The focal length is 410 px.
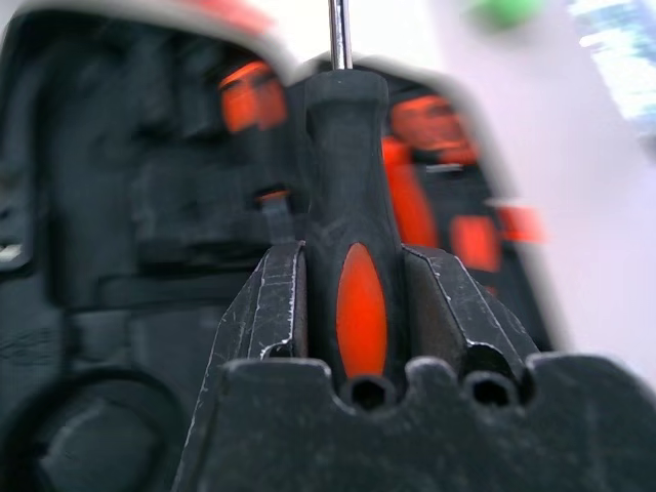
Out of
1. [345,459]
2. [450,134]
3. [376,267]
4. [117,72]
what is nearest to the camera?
[345,459]

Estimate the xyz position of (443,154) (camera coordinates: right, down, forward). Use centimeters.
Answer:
(8.6, -6.3, 28.7)

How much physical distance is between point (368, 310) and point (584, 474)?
0.046 metres

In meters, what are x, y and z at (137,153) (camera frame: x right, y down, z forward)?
(-0.092, -0.045, 0.203)

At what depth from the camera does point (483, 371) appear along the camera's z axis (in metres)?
0.062

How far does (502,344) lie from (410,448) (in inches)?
0.91

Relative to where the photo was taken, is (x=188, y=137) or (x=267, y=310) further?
(x=188, y=137)

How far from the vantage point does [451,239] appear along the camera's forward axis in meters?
0.254

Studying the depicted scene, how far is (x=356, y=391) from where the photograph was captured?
2.37 inches

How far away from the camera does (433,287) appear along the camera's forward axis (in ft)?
0.253

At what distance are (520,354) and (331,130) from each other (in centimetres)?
6.3

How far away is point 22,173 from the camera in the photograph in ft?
0.542

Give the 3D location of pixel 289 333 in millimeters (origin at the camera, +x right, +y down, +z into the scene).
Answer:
(-5, 14, 62)

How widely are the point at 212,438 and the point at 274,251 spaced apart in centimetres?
4.9

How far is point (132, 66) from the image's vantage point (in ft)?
0.712

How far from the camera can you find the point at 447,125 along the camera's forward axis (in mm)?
300

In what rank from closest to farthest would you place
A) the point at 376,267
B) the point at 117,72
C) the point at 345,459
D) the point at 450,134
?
1. the point at 345,459
2. the point at 376,267
3. the point at 117,72
4. the point at 450,134

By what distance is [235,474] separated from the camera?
4.7 cm

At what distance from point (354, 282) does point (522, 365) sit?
3.7cm

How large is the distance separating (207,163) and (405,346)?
6.26 inches

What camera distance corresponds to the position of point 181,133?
0.214m

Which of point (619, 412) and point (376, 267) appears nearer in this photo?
point (619, 412)
